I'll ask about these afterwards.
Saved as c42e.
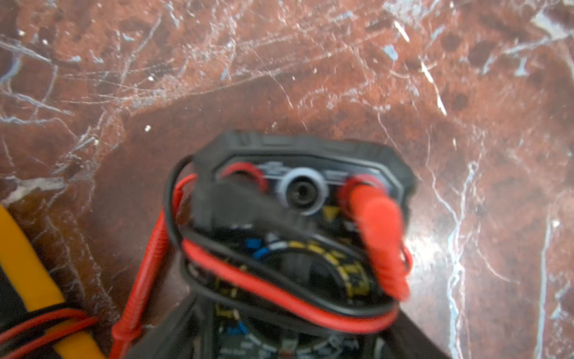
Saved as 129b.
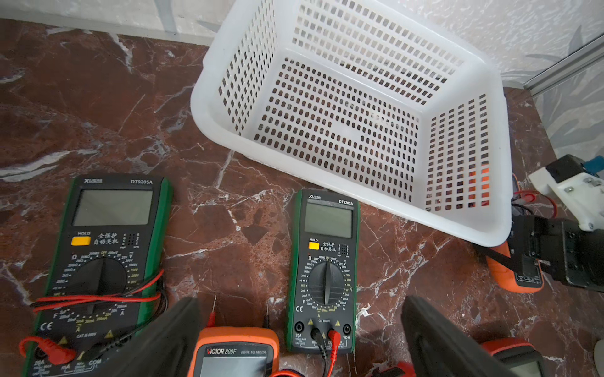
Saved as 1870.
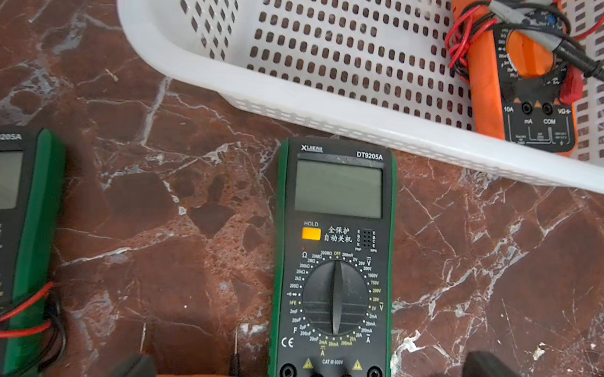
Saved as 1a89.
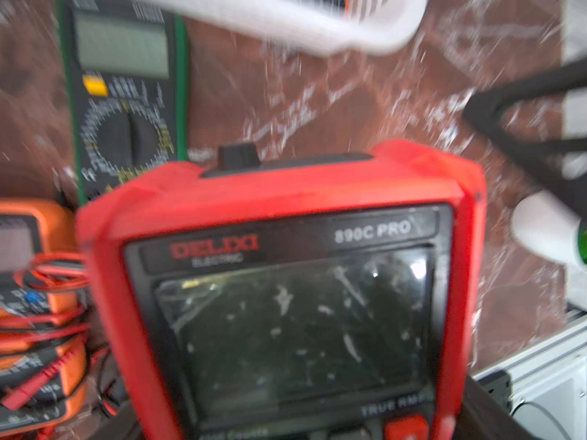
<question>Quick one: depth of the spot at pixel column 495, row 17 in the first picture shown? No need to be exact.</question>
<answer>101 millimetres</answer>
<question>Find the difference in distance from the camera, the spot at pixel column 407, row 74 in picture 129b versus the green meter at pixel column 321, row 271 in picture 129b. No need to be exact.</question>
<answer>98 millimetres</answer>
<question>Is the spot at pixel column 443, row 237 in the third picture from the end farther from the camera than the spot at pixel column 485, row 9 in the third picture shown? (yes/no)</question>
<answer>yes</answer>
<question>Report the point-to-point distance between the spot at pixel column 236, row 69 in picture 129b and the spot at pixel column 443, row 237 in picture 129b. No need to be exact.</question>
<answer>365 millimetres</answer>
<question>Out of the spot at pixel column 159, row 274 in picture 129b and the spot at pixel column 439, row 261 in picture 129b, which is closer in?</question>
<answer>the spot at pixel column 159, row 274 in picture 129b</answer>
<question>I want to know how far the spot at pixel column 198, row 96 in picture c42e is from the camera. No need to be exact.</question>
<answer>109 millimetres</answer>
